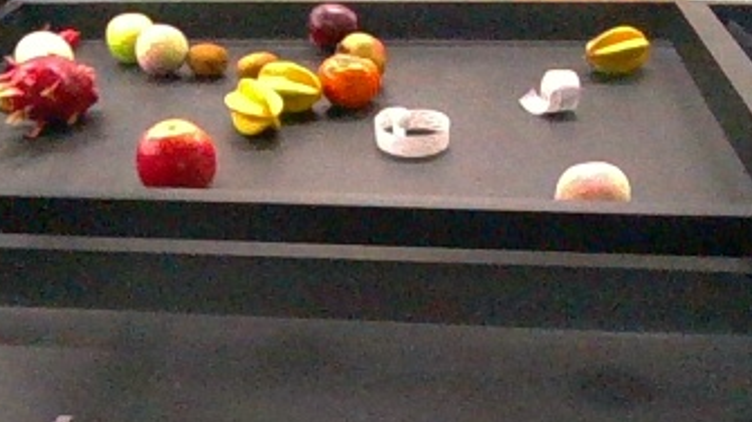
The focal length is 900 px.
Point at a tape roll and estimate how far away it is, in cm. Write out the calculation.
Location: (409, 133)
Edge pixels: (376, 133), (447, 133)
Apparent size = 447 - 376 = 71 px
Physical size: about 9.4 cm
Distance from the camera = focal length * physical size / apparent size = 900 * 9.4 / 71 = 119.2 cm
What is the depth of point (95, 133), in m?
1.24
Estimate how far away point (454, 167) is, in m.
1.12
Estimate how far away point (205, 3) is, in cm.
159.6
